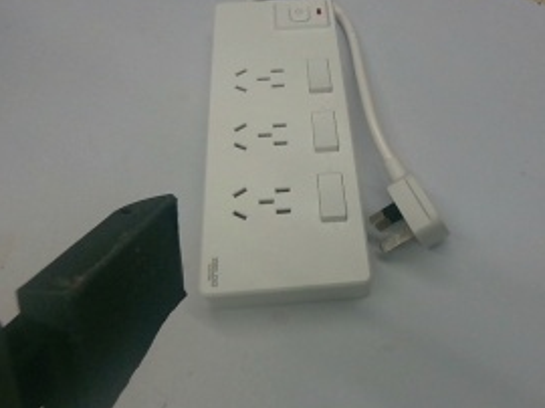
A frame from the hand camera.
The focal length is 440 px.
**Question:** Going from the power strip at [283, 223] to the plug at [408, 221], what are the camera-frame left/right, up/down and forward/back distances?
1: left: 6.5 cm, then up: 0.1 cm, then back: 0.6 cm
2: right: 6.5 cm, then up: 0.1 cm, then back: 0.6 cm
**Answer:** 2

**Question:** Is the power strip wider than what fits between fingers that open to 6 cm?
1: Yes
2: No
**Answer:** 1

